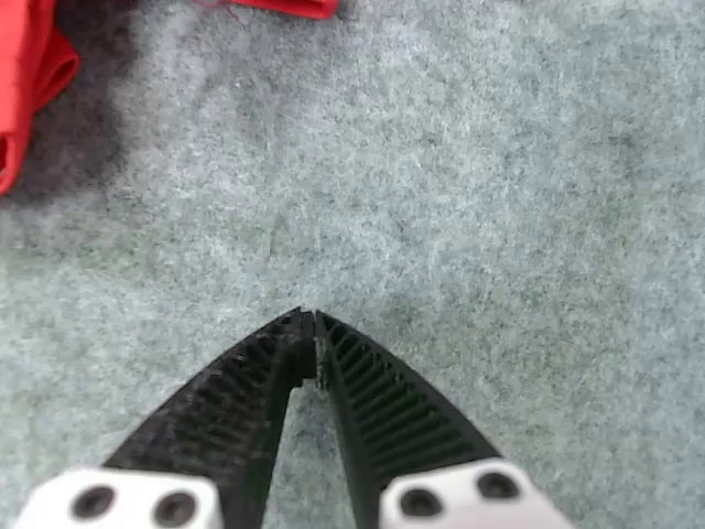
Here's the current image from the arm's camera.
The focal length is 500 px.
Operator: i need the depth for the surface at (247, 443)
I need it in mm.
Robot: Around 83 mm.
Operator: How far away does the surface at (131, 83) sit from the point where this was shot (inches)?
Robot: Around 5.6 in.
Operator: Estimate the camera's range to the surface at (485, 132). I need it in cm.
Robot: Around 14.9 cm.
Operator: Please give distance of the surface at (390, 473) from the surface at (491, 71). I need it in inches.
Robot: Around 4.7 in.
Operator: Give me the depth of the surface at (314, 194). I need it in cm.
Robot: Around 14.4 cm.
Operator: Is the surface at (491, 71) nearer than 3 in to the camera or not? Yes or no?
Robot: No.
